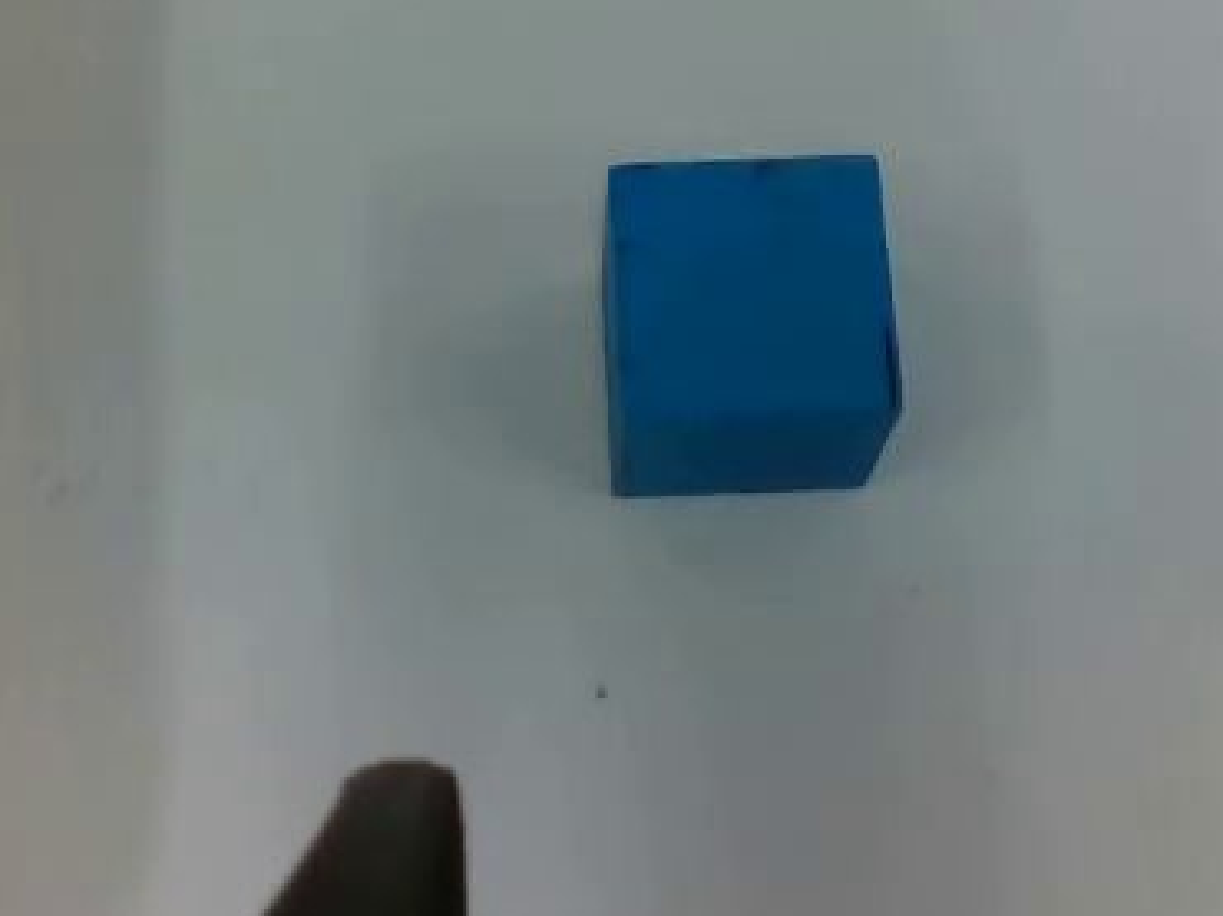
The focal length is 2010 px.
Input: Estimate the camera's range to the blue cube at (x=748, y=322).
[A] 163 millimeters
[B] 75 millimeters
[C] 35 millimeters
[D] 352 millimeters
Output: D
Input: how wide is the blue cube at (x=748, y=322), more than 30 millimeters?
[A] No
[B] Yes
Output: B
